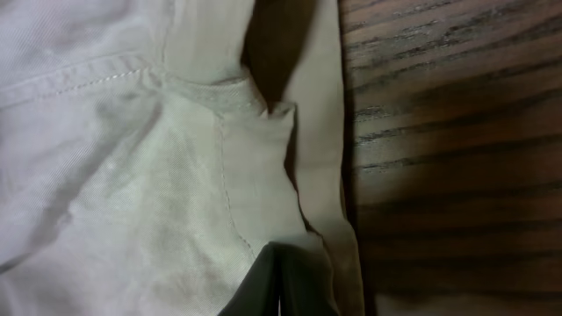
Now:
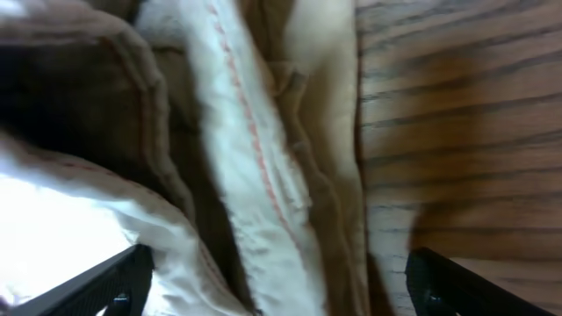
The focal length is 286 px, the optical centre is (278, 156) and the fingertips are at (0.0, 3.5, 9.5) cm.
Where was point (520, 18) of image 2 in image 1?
[536, 46]
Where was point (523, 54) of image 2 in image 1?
[547, 84]
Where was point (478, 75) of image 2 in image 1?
[496, 109]
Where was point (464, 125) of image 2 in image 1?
[486, 164]
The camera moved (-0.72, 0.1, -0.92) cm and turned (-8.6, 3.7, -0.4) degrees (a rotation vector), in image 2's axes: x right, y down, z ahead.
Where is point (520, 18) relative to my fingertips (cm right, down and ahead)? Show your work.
Match in image 1: (536, 46)
Lens distortion: small
With the camera's turn undone = (536, 46) rotated by (8.6, -3.7, 0.4) degrees = (521, 3)
Disparity in y = 3 − 18 = -15 px
Pixels from centre = 3 − 156 = -153 px
Depth = (focal length × move down − pixels from centre × move ahead) / disparity = (286 × 0.1 − (-153) × (-0.92)) / (-15) = (28.6 − 140.76) / (-15) = -112.16 / (-15) = 7.5 cm
Right of the camera = (x − centre x) × depth / focal length = (520 − 278) × 7.5 / 286 = 6.3 cm
Down from the camera = (y − centre y) × depth / focal length = (18 − 156) × 7.5 / 286 = -3.6 cm
From the fingertips = (right, down, depth) − fingertips = (6.3, -3.6, 7.5) − (0.0, 3.5, 9.5) = (6.3, -7.1, -2.0) cm
Is that point where the fingertips would close? no
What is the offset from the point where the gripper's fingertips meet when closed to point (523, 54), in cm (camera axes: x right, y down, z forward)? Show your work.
Match in image 1: (547, 84)
Lens distortion: small
With the camera's turn undone = (547, 84) rotated by (8.6, -3.7, 0.4) degrees = (527, 44)
Disparity in y = 44 − 54 = -10 px
Pixels from centre = 44 − 156 = -112 px
Depth = (focal length × move down − pixels from centre × move ahead) / disparity = (286 × 0.1 − (-112) × (-0.92)) / (-10) = (28.6 − 103.04) / (-10) = -74.44 / (-10) = 7.4 cm
Right of the camera = (x − centre x) × depth / focal length = (523 − 278) × 7.4 / 286 = 6.3 cm
Down from the camera = (y − centre y) × depth / focal length = (54 − 156) × 7.4 / 286 = -2.6 cm
From the fingertips = (right, down, depth) − fingertips = (6.3, -2.6, 7.4) − (0.0, 3.5, 9.5) = (6.3, -6.1, -2.1) cm
Is that point where the fingertips would close? no
